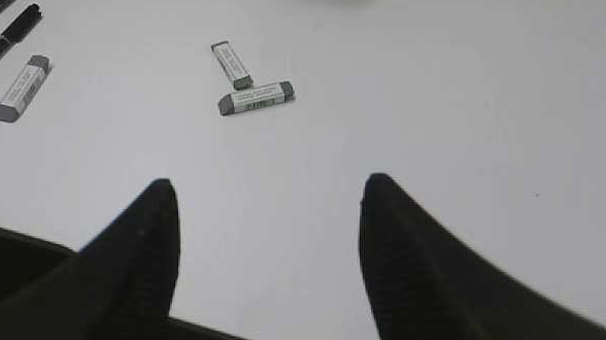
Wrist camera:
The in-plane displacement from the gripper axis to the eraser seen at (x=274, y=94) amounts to 0.2 inches to the right and 3.7 inches down.
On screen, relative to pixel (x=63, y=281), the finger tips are higher.
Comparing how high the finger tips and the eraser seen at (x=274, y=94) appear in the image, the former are lower.
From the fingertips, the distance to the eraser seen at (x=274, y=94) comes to 12.2 inches.
